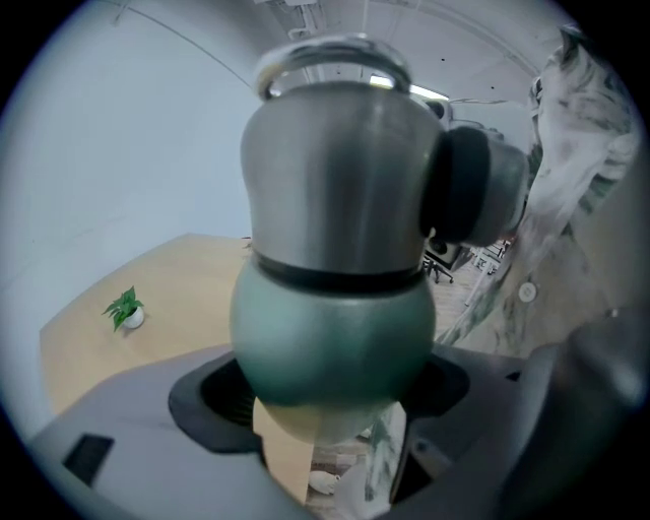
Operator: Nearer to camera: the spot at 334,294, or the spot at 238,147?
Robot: spot at 334,294
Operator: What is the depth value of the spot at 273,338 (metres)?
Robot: 0.083
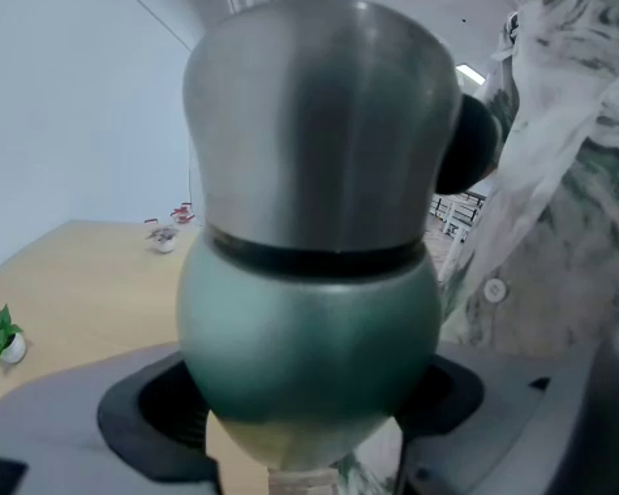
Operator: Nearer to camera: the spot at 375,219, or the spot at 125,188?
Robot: spot at 375,219
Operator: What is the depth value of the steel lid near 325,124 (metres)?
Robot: 0.078
